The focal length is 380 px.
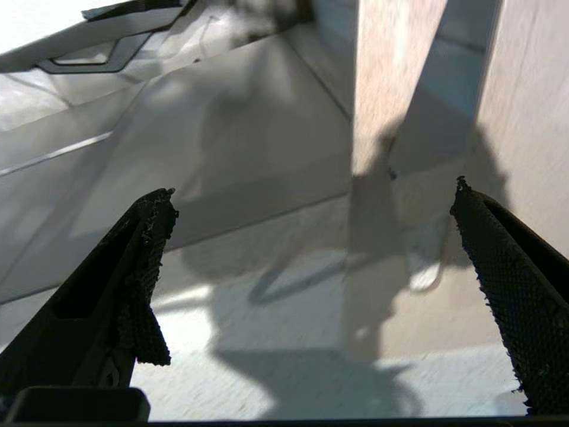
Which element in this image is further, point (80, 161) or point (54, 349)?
point (80, 161)

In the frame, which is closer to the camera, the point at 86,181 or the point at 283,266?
the point at 283,266

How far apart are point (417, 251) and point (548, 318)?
11.5 centimetres

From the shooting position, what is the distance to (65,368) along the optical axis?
0.210ft

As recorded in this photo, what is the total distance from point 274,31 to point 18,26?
478 millimetres

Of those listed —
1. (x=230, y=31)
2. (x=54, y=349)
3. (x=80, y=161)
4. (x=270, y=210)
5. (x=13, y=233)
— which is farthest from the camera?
(x=230, y=31)

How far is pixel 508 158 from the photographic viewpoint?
0.169 metres

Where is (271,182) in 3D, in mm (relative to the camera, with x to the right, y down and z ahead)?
(-11, -24, 302)

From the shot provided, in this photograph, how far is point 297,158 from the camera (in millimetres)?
324

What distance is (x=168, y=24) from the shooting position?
680mm

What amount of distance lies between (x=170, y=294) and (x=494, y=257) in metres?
0.166

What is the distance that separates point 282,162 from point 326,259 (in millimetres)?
146

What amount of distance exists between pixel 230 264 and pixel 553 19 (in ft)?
0.563

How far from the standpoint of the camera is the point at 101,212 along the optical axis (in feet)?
1.143

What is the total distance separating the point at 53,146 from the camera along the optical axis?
606 mm

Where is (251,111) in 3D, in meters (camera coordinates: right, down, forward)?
(-0.042, -0.122, 0.457)

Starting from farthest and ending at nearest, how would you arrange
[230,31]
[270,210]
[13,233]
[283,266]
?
[230,31], [13,233], [270,210], [283,266]

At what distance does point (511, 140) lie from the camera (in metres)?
0.164

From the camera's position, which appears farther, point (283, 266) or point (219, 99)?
point (219, 99)

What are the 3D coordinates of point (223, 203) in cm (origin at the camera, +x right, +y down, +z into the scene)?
(-4.8, -0.7, 29.5)

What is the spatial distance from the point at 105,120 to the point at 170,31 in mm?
290

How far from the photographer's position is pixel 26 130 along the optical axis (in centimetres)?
81.7

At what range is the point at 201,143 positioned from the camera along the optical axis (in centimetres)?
42.0
